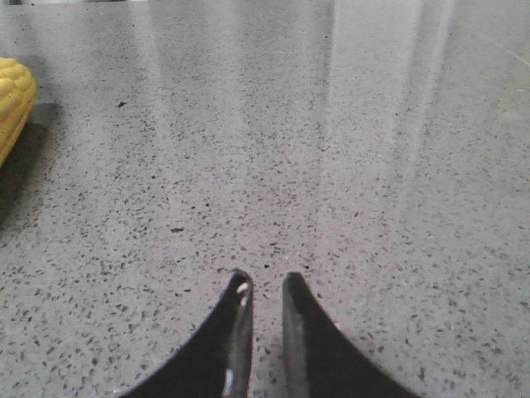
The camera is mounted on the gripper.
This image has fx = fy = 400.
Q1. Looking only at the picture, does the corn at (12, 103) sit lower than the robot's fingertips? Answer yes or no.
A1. No

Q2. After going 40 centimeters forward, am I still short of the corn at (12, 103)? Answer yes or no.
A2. No

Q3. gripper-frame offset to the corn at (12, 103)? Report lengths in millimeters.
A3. 148 millimeters to the left, 35 millimeters up, 145 millimeters forward

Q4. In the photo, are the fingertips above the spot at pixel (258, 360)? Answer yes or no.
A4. Yes

